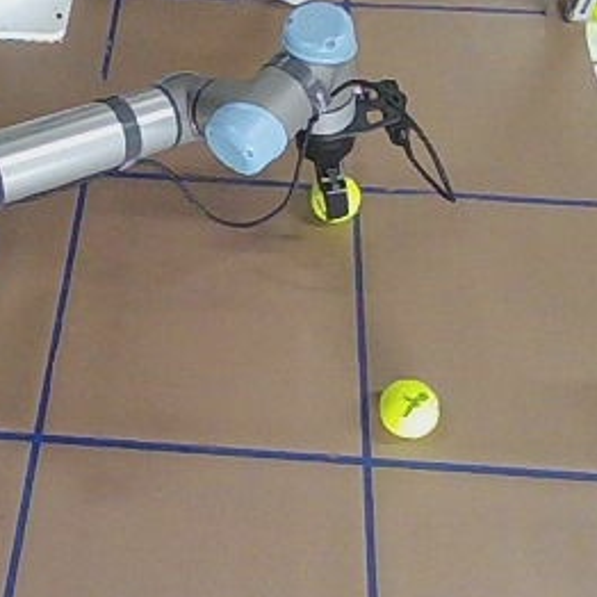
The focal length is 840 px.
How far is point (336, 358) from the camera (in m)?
1.082
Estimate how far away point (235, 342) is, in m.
1.093
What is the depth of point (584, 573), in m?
0.933
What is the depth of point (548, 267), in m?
1.157
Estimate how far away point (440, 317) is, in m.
1.115
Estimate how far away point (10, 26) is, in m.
1.411
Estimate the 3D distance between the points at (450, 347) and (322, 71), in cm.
43.2
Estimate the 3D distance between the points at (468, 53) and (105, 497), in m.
0.912
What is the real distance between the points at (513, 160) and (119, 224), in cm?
59.9
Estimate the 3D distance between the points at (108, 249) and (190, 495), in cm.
35.9
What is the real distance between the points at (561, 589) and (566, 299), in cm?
37.1
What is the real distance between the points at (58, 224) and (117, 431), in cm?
31.8
